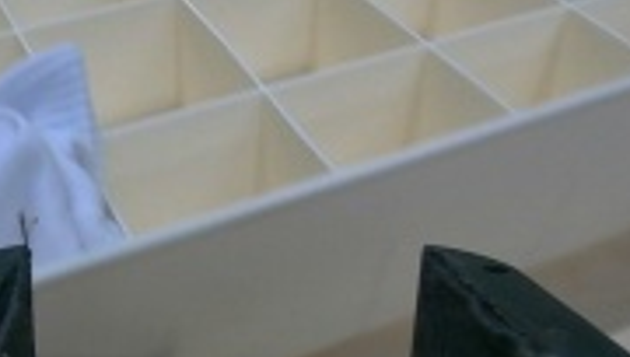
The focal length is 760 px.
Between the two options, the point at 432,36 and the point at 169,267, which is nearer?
the point at 169,267

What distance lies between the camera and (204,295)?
0.547ft

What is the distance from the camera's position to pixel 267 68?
1.022 ft

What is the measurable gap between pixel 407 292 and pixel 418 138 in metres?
0.07

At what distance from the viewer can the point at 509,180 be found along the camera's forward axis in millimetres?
197

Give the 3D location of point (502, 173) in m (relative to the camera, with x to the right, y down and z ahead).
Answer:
(0.043, -0.001, 0.194)

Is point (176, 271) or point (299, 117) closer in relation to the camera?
point (176, 271)

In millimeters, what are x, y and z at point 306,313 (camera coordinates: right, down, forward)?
(-3, 35, 196)

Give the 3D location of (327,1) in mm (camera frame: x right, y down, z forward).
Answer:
(3, -64, 290)

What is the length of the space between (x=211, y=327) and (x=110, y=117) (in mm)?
133

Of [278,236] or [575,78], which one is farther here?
[575,78]

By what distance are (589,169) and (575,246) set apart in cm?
4.5

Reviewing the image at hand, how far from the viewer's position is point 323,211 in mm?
166

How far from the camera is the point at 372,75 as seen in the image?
24.7 cm

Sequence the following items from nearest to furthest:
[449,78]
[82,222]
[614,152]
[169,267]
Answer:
1. [169,267]
2. [82,222]
3. [614,152]
4. [449,78]

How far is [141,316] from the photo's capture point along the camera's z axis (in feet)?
0.52

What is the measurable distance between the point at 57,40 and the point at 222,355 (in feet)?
0.43

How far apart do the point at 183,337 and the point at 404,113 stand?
121 mm

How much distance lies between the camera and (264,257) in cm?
16.8

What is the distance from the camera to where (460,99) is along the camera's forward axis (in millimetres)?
240

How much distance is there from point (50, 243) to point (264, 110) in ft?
0.26

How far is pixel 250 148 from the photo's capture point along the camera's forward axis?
0.784 feet

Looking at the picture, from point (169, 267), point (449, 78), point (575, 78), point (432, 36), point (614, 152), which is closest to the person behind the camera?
point (169, 267)
